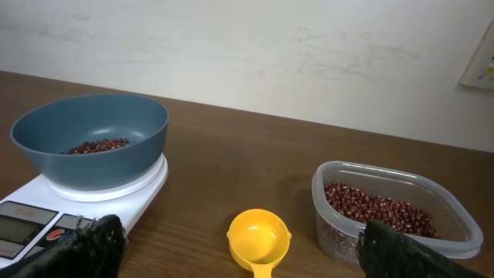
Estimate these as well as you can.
<question>Is the fingertip distance to the white scale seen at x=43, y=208 shorter than 22 in? (Y/N)</question>
<answer>Y</answer>
<question>What lateral and vertical jog brings the TCP onto the line toward the yellow scoop?</question>
<answer>right: 0.7 in, down: 6.2 in</answer>
<question>Tell me the sideways distance I'd have to cover to line up with the bowl seen at x=91, y=118.</question>
<answer>left: 9.0 in</answer>
<question>How far forward of the tool tip is the bowl seen at x=91, y=118, along the tool axis?</question>
<answer>approximately 10.7 in</answer>
<question>How far away from the viewer does the yellow scoop sit?</question>
<answer>approximately 11.7 in</answer>
